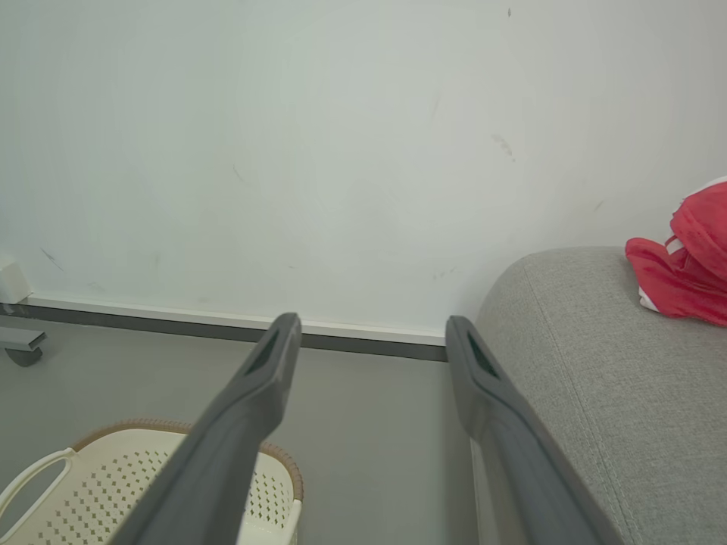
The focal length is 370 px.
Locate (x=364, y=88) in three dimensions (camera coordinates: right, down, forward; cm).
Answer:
(0.2, -26.3, 54.4)

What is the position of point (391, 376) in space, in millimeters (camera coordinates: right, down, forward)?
(56, 211, 727)

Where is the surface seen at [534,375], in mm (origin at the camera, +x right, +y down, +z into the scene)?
(154, 93, 316)

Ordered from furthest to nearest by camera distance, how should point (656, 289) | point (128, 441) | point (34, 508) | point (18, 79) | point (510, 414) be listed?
point (18, 79)
point (128, 441)
point (34, 508)
point (656, 289)
point (510, 414)

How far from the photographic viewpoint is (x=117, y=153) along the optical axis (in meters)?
0.66

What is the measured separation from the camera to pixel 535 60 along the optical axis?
1.607ft

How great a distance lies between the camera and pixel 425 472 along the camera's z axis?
0.55 m

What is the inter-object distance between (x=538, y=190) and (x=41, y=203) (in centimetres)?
92.9

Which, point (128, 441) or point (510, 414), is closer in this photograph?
point (510, 414)

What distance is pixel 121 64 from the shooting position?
0.58 meters

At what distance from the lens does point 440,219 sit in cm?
61.9

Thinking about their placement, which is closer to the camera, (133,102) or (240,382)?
(240,382)

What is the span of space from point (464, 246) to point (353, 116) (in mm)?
276

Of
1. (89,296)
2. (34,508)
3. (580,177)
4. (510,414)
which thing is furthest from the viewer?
(89,296)

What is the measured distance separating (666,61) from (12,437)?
1.16 m

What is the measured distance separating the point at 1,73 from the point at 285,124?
504mm

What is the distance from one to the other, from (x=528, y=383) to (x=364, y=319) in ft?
1.49

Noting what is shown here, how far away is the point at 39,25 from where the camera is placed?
0.58 m

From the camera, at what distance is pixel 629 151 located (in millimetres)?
519

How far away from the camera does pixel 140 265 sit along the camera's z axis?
30.44 inches

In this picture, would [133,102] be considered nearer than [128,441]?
No

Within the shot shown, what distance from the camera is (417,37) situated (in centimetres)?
50.3

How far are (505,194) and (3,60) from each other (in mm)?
852
